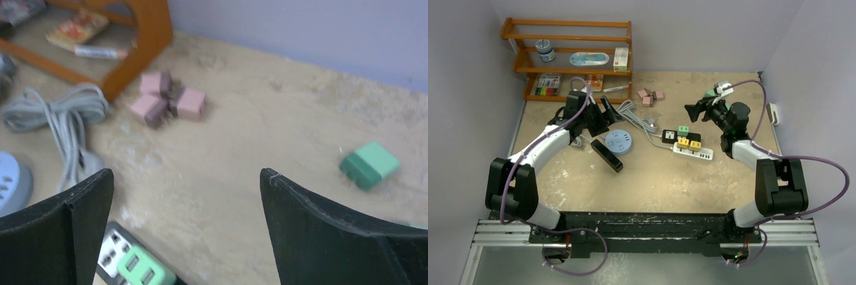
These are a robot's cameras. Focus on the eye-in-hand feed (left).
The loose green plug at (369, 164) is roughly 49 mm across.
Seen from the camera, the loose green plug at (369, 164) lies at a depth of 299 mm.
